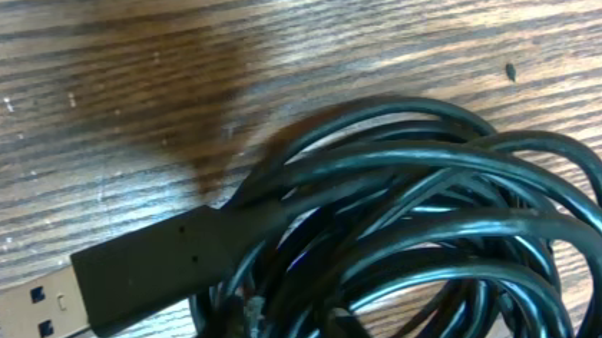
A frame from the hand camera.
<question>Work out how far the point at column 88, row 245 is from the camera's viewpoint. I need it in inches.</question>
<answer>Close to 4.5 inches.</answer>
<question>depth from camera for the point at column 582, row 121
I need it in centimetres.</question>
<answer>I'd estimate 13.4 centimetres.</answer>
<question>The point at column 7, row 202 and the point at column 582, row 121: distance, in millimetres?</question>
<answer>About 153 millimetres, straight-line.</answer>
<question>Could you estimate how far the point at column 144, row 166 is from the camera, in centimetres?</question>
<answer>The depth is 11.0 centimetres.</answer>
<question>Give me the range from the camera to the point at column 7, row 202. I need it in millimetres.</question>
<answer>Roughly 106 millimetres from the viewpoint.</answer>
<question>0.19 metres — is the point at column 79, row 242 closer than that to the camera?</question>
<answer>Yes.</answer>
